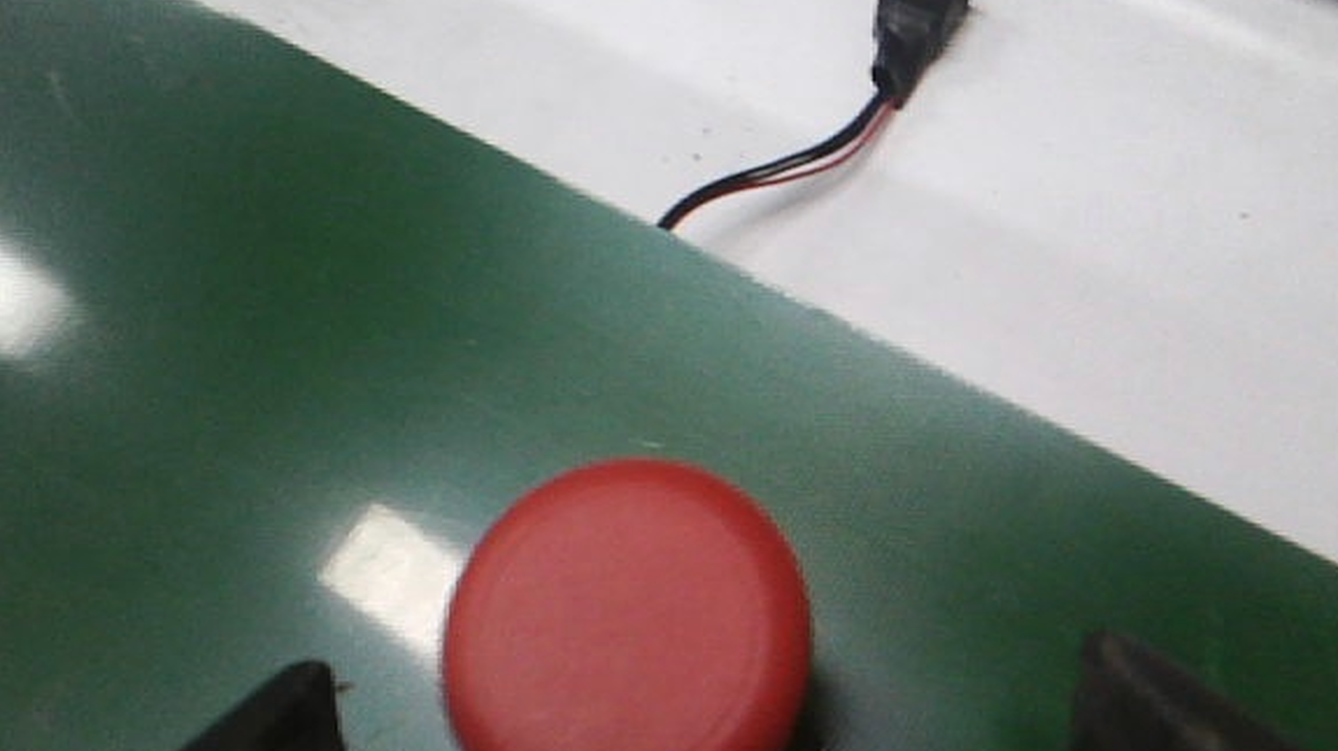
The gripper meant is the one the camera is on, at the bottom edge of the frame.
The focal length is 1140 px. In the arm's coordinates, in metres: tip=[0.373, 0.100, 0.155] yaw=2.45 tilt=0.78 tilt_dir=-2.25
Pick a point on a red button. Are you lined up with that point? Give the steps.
Red button: at (627, 638)
Spot straight below the gripper: (725, 738)
Gap right in the image ≈ -0.009 m
Gap up in the image ≈ 0.007 m
Image right, in the arm's axes = (cos(yaw), sin(yaw)) = (cos(2.45), sin(2.45)) = (-0.770, 0.638)
Image up, in the arm's axes = (-sin(yaw), cos(yaw)) = (-0.638, -0.770)
Move = gap right × image right + gap up × image up = -0.009 × (-0.770, 0.638) + 0.007 × (-0.638, -0.770) = (0.002, -0.011) m
Target = tip + move = (0.373, 0.100) + (0.002, -0.011) = (0.375, 0.089) m
Distance to move = √(0.002² + (-0.011)²) = 0.011 m
Lined up (within 0.02 m)? 0.011 < 0.02, so yes
